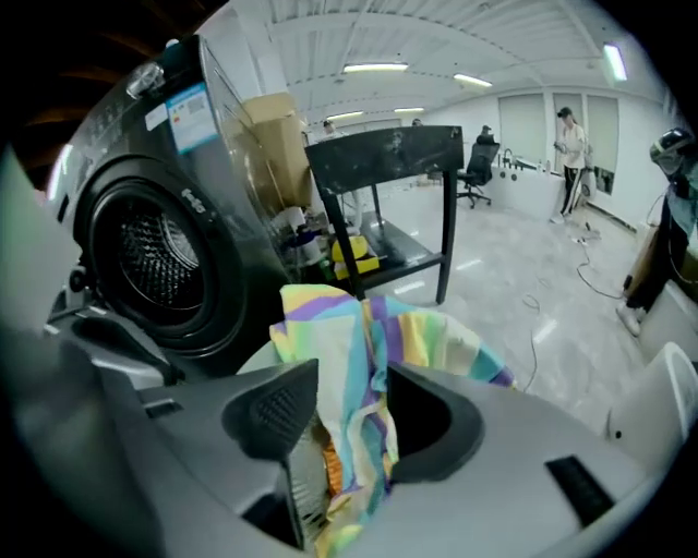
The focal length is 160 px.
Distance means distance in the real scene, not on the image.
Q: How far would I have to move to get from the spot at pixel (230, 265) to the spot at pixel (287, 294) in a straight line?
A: 0.16 metres
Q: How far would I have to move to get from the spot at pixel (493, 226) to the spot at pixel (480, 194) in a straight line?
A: 1.02 metres
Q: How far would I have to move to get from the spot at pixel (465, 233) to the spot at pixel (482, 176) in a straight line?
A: 1.27 metres
